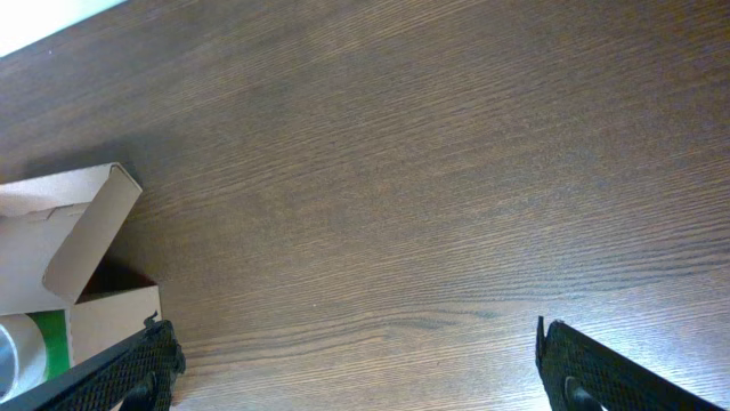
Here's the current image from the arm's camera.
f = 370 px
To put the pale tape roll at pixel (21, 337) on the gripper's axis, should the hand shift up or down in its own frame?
down
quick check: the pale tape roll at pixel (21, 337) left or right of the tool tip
left
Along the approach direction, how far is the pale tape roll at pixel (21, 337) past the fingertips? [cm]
18.9
